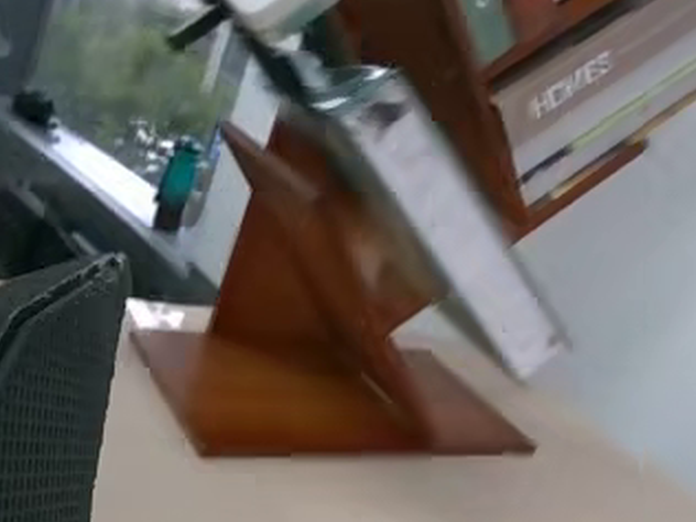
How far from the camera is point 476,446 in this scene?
0.654 m

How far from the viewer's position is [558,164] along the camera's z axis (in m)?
0.575

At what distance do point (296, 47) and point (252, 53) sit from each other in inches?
0.81

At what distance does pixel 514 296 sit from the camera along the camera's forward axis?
1.369 ft

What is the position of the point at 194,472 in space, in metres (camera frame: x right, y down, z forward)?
(-0.089, 0.122, 0.515)

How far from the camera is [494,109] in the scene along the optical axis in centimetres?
52.7

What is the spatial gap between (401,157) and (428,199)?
0.079 feet

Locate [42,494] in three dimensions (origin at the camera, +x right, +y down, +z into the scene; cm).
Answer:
(-2.7, 2.0, 7.8)

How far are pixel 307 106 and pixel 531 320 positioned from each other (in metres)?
0.148

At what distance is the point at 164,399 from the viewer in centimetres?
58.2

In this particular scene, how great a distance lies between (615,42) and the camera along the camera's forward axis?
0.553m

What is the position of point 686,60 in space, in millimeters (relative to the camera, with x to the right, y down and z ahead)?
(238, -141, 599)

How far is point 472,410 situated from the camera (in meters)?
0.708

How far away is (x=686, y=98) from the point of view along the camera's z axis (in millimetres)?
619

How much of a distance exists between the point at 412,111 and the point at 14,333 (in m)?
0.316

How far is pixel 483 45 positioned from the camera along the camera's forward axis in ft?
1.663
